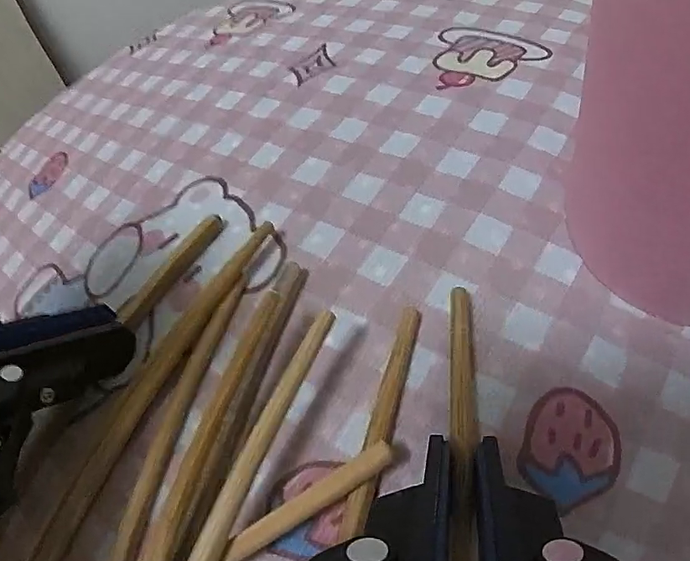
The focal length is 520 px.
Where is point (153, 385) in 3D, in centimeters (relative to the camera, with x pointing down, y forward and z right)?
(3.0, 15.0, -6.0)

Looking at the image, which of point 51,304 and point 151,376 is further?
point 51,304

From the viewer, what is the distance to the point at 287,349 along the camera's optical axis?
0.494ft

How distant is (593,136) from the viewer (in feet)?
0.377

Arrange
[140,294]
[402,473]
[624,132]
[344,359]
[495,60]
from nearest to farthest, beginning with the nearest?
[624,132] → [402,473] → [344,359] → [140,294] → [495,60]

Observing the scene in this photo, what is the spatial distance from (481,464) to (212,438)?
0.075 meters

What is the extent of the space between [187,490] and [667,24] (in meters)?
0.152

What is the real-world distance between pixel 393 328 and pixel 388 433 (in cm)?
3.1

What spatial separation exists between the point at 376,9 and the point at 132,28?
137.4 centimetres

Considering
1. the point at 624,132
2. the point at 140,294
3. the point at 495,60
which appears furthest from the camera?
the point at 495,60

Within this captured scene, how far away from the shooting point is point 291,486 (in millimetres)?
128

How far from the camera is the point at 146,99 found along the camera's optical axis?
10.03 inches

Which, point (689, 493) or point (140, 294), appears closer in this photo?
point (689, 493)

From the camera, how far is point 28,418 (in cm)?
11.8

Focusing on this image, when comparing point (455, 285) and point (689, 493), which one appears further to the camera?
point (455, 285)

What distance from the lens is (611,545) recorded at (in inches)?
3.89

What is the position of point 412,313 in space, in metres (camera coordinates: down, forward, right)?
(0.009, 0.146, 0.019)

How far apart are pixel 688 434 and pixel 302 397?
0.105 meters

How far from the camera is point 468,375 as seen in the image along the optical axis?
0.423 feet

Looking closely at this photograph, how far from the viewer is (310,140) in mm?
199

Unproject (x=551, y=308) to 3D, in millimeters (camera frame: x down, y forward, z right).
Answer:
(7, 137, 57)

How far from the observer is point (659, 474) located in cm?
10.5

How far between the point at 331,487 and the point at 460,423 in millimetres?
36
